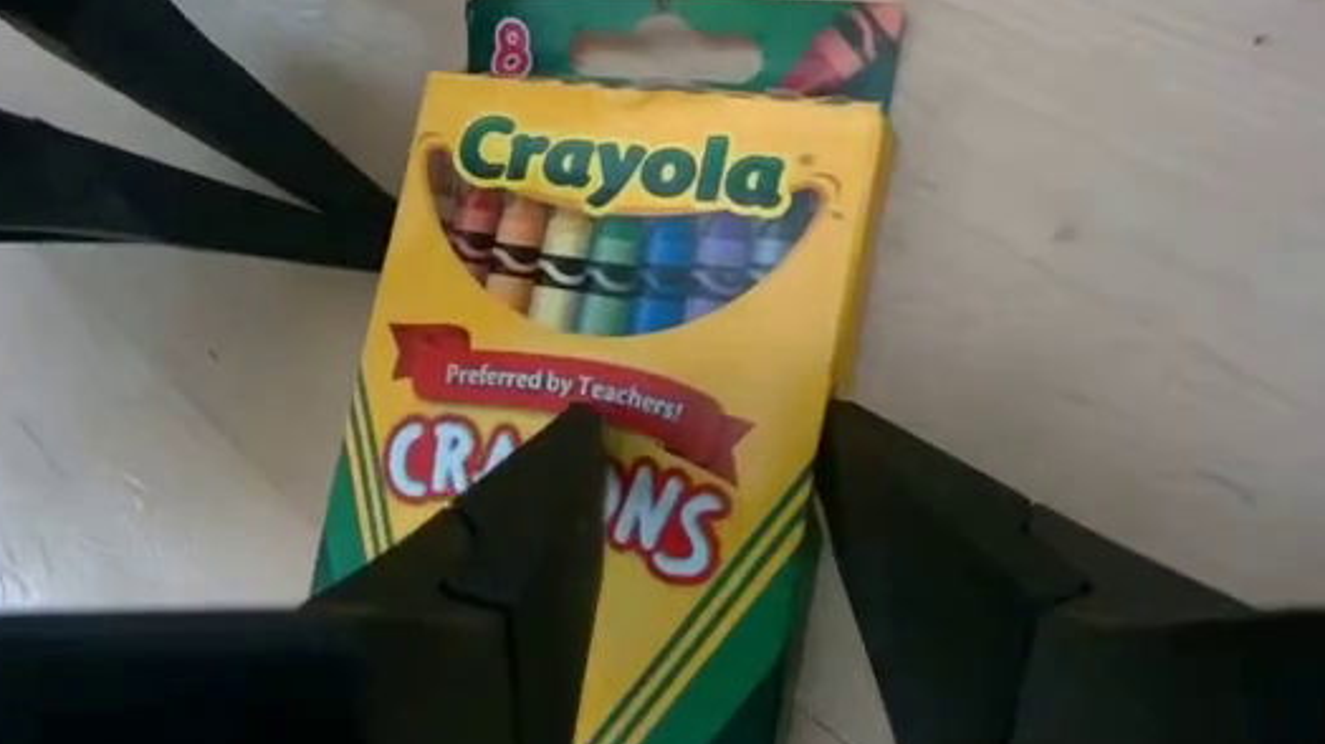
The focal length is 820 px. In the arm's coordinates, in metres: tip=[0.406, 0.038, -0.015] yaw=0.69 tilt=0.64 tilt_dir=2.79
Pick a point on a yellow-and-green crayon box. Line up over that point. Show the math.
Yellow-and-green crayon box: pixel (663, 206)
Spot straight below the gripper: (726, 440)
Error right in the image ≈ -0.005 m
Error up in the image ≈ 0.030 m
Image right, in the arm's axes = (cos(yaw), sin(yaw)) = (cos(0.69), sin(0.69)) = (0.771, 0.637)
Image up, in the arm's axes = (-sin(yaw), cos(yaw)) = (-0.637, 0.771)
Move = error right × image right + error up × image up = -0.005 × (0.771, 0.637) + 0.030 × (-0.637, 0.771) = (-0.023, 0.020) m
Goal = tip + move = (0.406, 0.038) + (-0.023, 0.020) = (0.383, 0.058) m
Length of the move = √((-0.023)² + 0.020²) = 0.030 m
Lined up already (within 0.02 m)? 0.030 ≥ 0.02, so no
